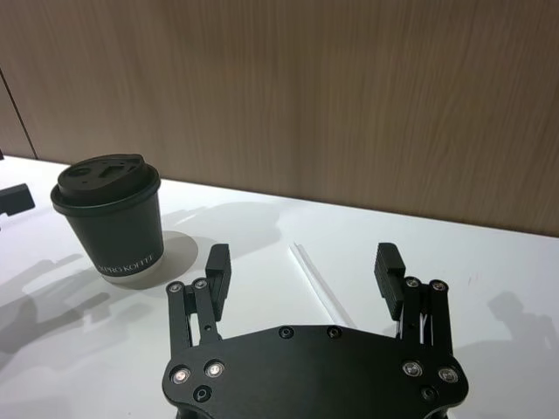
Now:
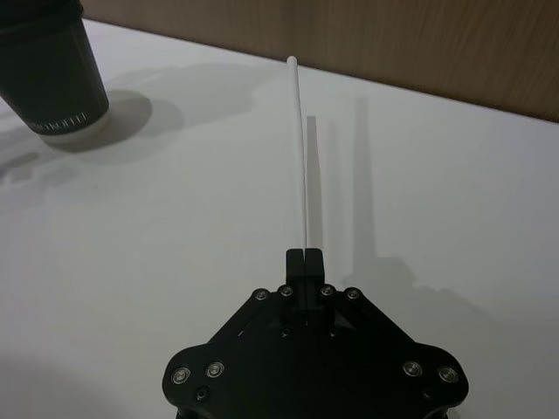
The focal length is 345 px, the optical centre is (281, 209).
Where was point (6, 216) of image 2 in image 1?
[96, 353]
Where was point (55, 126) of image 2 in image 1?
[128, 268]
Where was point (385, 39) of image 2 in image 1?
[372, 180]
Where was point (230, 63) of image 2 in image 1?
[248, 201]
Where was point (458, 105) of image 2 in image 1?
[432, 221]
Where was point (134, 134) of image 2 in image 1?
[188, 268]
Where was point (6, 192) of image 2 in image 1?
[89, 331]
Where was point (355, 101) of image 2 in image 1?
[357, 225]
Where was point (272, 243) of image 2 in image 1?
hidden
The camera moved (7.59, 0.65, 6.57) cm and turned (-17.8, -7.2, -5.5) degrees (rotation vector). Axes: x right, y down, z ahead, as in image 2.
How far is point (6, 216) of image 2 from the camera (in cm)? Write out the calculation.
In image 1: (96, 353)
Lens distortion: small
With the camera's turn undone = (96, 353) rotated by (17.8, 7.2, 5.5) degrees = (152, 220)
Disparity in x = 152 − 6 = 146 px
Pixels from centre = 152 − 281 = -129 px
Depth = (focal length × move right − pixels from centre × move ahead) ÷ disparity = (345 × 7.59 − (-129) × 6.57) ÷ 146 = (2618.55 − (-847.53)) ÷ 146 = 3466.08 ÷ 146 = 23.7 cm
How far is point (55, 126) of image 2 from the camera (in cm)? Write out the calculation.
In image 1: (128, 268)
Lens distortion: small
With the camera's turn undone = (128, 268) rotated by (17.8, 7.2, 5.5) degrees = (178, 147)
Disparity in x = 178 − 55 = 123 px
Pixels from centre = 178 − 281 = -103 px
Depth = (focal length × move right − pixels from centre × move ahead) ÷ disparity = (345 × 7.59 − (-103) × 6.57) ÷ 123 = (2618.55 − (-676.71)) ÷ 123 = 3295.26 ÷ 123 = 26.8 cm
